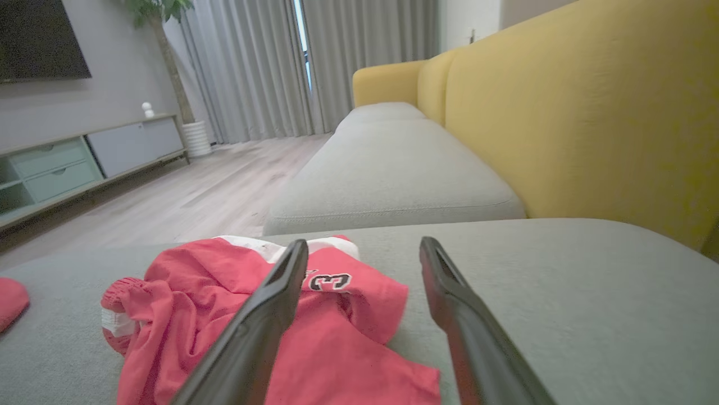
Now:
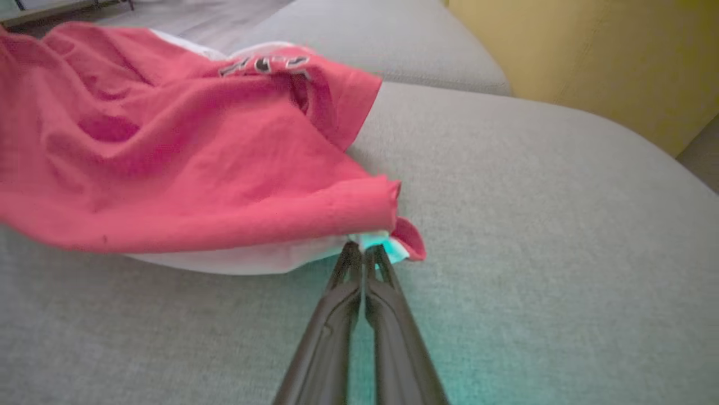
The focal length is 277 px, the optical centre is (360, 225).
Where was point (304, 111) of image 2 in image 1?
[350, 318]
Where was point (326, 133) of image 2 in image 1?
[369, 334]
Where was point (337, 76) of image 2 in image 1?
[373, 292]
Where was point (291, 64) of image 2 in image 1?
[337, 286]
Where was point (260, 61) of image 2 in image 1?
[313, 281]
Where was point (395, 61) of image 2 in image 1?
[410, 198]
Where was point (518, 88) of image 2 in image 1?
[527, 197]
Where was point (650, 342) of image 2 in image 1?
out of view
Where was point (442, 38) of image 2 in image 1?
[447, 165]
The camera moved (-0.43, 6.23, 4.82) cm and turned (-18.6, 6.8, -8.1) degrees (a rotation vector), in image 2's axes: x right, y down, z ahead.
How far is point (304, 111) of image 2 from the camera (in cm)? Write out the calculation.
Match in image 1: (350, 318)
Lens distortion: small
Corrected for the turn = (350, 318) rotated by (18.6, -6.8, 8.1) degrees = (312, 221)
Disparity in y = 221 - 111 = 110 px
Pixels from centre = 221 - 225 = -4 px
Depth = (focal length × move down - pixels from centre × move ahead) / disparity = (277 × 6.23 - (-4) × 4.82) / 110 = (1725.71 - (-19.28)) / 110 = 1744.99 / 110 = 15.9 cm
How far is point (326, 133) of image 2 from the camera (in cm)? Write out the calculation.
Match in image 1: (369, 334)
Lens distortion: small
Corrected for the turn = (369, 334) rotated by (18.6, -6.8, 8.1) degrees = (328, 237)
Disparity in y = 237 - 133 = 104 px
Pixels from centre = 237 - 225 = 12 px
Depth = (focal length × move down - pixels from centre × move ahead) / disparity = (277 × 6.23 - 12 × 4.82) / 104 = (1725.71 - 57.84) / 104 = 1667.87 / 104 = 16.0 cm
